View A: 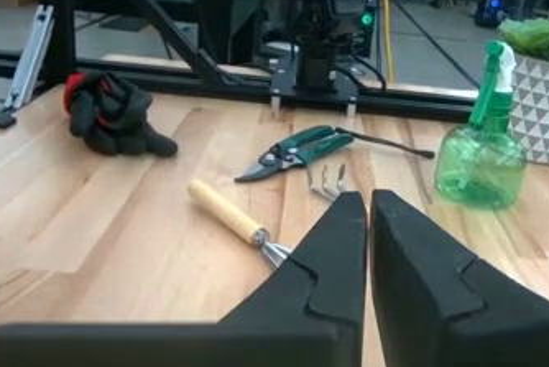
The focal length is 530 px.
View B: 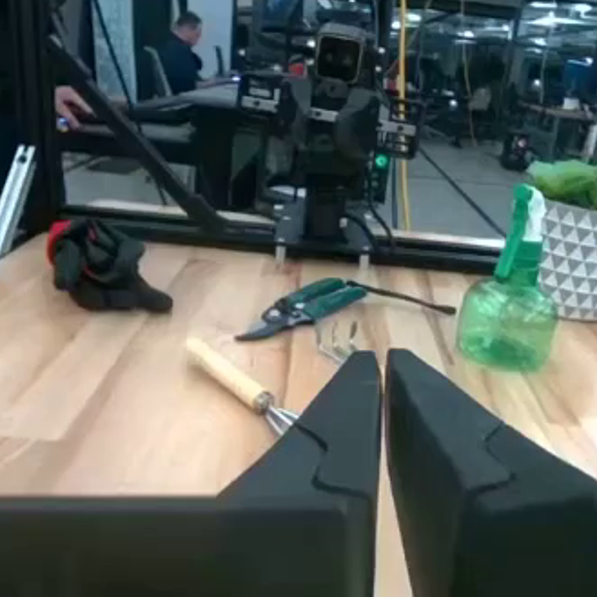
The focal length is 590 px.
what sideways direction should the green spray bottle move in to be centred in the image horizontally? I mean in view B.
left
